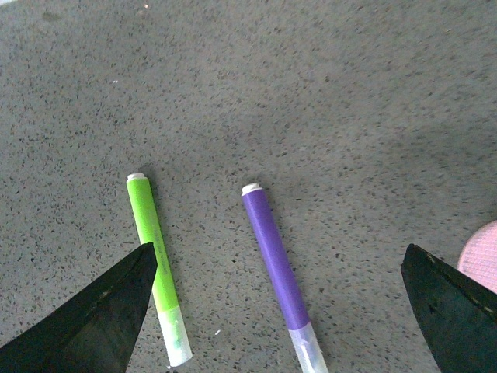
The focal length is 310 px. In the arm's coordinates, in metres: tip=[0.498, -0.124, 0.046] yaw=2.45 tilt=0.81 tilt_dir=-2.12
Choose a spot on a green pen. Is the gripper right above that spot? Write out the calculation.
Green pen: at (178, 349)
Going straight down, the gripper lands at: (282, 268)
Error right in the image ≈ -0.067 m
Error up in the image ≈ -0.052 m
Image right, in the arm's axes = (cos(yaw), sin(yaw)) = (cos(2.45), sin(2.45)) = (-0.770, 0.638)
Image up, in the arm's axes = (-sin(yaw), cos(yaw)) = (-0.638, -0.770)
Move = error right × image right + error up × image up = -0.067 × (-0.770, 0.638) + (-0.052) × (-0.638, -0.770) = (0.085, -0.003) m
New position = tip + move = (0.498, -0.124) + (0.085, -0.003) = (0.583, -0.127) m
Distance to move = √(0.085² + (-0.003)²) = 0.085 m
Lined up (within 0.02 m)? 0.085 ≥ 0.02, so no
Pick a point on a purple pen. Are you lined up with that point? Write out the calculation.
Purple pen: at (307, 350)
Going straight down, the gripper lands at: (282, 268)
Error right in the image ≈ 0.015 m
Error up in the image ≈ -0.048 m
Image right, in the arm's axes = (cos(yaw), sin(yaw)) = (cos(2.45), sin(2.45)) = (-0.770, 0.638)
Image up, in the arm's axes = (-sin(yaw), cos(yaw)) = (-0.638, -0.770)
Move = error right × image right + error up × image up = 0.015 × (-0.770, 0.638) + (-0.048) × (-0.638, -0.770) = (0.019, 0.047) m
New position = tip + move = (0.498, -0.124) + (0.019, 0.047) = (0.517, -0.077) m
Distance to move = √(0.019² + 0.047²) = 0.051 m
Lined up (within 0.02 m)? 0.051 ≥ 0.02, so no
